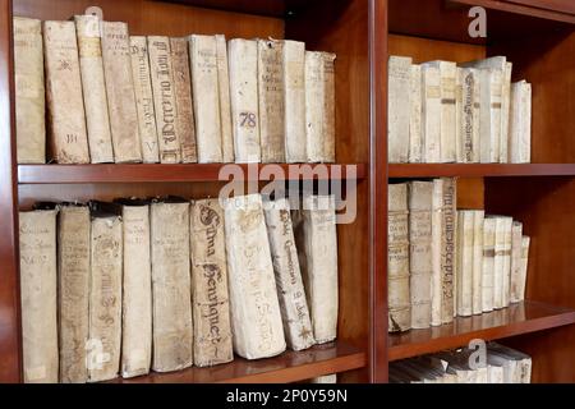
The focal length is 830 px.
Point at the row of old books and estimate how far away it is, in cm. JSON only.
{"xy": [168, 97], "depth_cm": 153.2}
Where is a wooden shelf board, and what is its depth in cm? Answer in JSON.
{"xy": [174, 171], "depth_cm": 147.6}
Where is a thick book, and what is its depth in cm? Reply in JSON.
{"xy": [73, 290], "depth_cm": 146.1}
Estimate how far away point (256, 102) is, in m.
1.60
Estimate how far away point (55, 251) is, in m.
1.45
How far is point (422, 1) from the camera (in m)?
1.79
